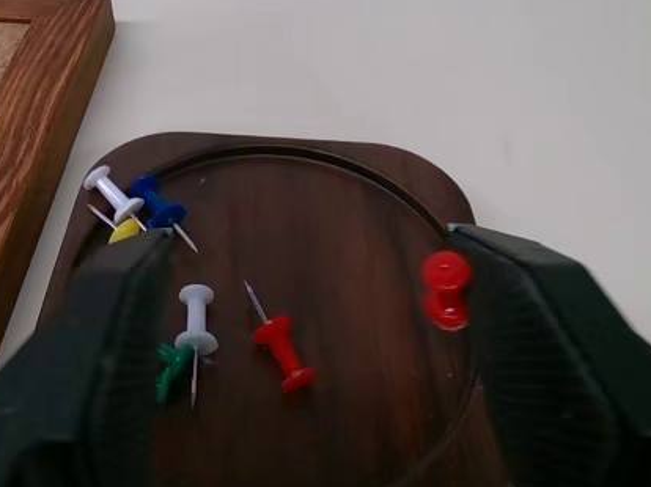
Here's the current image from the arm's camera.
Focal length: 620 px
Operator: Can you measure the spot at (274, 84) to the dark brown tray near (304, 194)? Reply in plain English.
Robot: Somewhere around 5.1 cm.
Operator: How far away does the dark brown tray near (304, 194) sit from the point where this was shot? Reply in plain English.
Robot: Around 15.4 cm.
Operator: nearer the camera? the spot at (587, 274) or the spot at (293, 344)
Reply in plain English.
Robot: The nearer one is the spot at (587, 274).
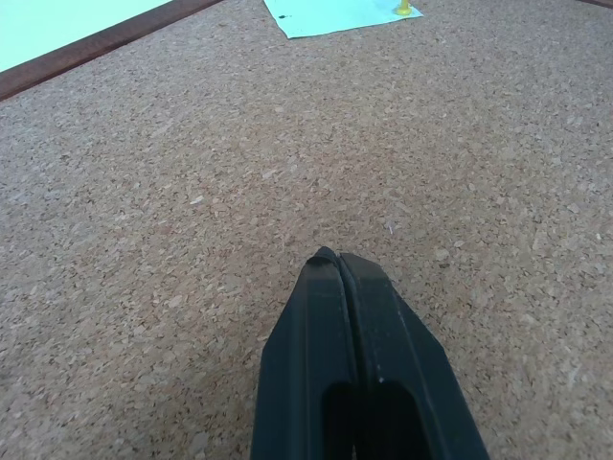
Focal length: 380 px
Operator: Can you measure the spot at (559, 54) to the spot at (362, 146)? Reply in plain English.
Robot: Somewhere around 11.6 cm.
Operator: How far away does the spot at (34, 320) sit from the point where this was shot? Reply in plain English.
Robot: Around 10.0 cm.
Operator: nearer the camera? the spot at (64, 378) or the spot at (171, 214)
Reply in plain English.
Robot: The nearer one is the spot at (64, 378).
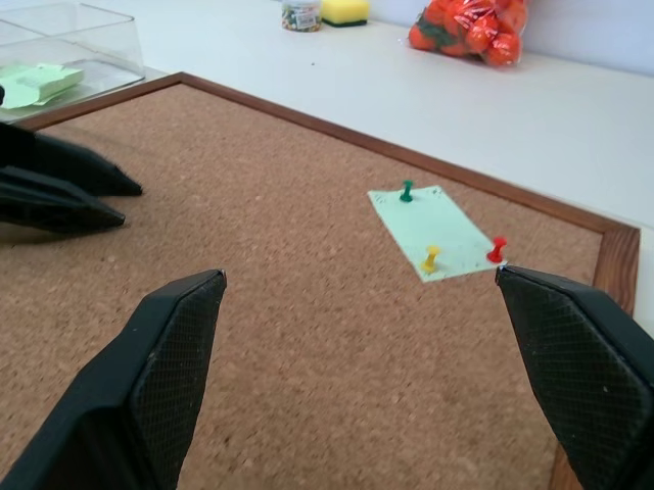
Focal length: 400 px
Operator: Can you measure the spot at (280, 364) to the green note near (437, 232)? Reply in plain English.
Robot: Somewhere around 11.8 cm.
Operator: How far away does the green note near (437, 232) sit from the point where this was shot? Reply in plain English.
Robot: Around 22.1 cm.
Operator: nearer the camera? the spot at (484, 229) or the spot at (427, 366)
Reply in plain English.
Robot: The nearer one is the spot at (427, 366).
